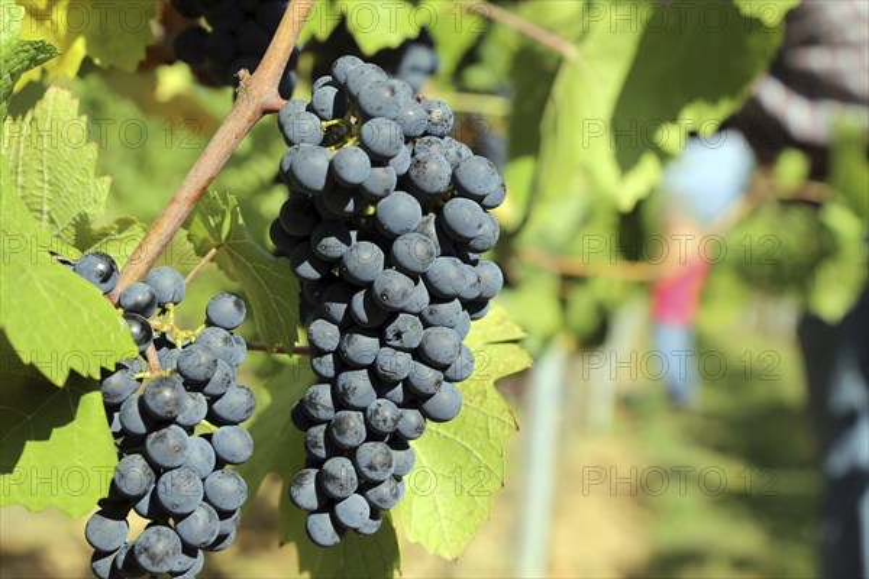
Q: how far away is the cluster of small grapes at (380, 282) from the camera in this shot
A rough figure will do. Reply in plain English.
A: The depth is 47 centimetres.
Q: how about the grape stem at (278, 349), is it farther than 100 centimetres from the camera
Reply YES or NO.
A: NO
Q: If I'm looking through this camera, how far away is the green grape leaf at (465, 449)? A rough figure will do. Reply in plain English.
A: It's roughly 54 centimetres from the lens.
Q: What is the Euclidean distance between the green grape leaf at (465, 449) and the cluster of small grapes at (380, 282)? A rough figure will do. Reply in plain English.
A: Close to 9 centimetres.
Q: depth of pixel (419, 278)
A rough figure will do. Reply in plain English.
A: Pixel (419, 278) sits about 48 centimetres away.
Q: Straight-line distance, the grape stem at (278, 349) to pixel (419, 278)? A rough figure will do. Reply in plain English.
A: About 8 centimetres.
